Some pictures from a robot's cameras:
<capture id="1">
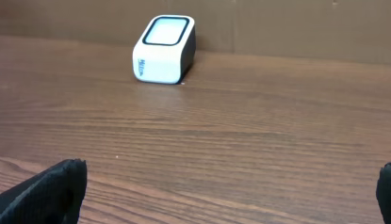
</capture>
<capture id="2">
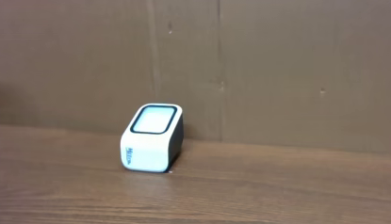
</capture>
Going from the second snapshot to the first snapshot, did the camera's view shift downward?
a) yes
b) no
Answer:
a
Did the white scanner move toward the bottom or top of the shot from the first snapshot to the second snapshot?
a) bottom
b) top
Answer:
a
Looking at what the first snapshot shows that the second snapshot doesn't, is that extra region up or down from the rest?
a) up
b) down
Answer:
b
